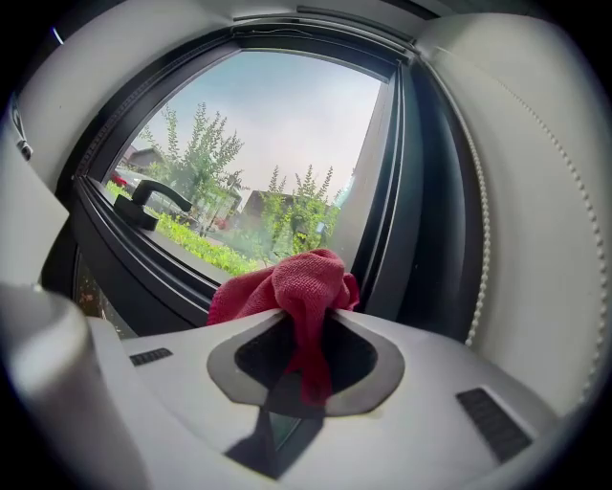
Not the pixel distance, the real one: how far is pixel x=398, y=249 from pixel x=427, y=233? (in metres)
0.035
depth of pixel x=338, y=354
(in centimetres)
7.5
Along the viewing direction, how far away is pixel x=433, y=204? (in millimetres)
113
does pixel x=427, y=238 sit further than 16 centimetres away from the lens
no
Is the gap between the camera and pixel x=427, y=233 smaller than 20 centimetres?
yes
